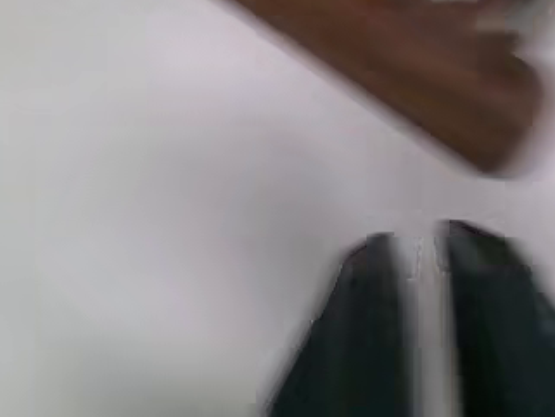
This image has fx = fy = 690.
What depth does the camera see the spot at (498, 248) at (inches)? 3.3 inches
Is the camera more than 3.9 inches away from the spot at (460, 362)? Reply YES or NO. NO
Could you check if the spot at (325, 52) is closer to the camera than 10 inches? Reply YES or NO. YES
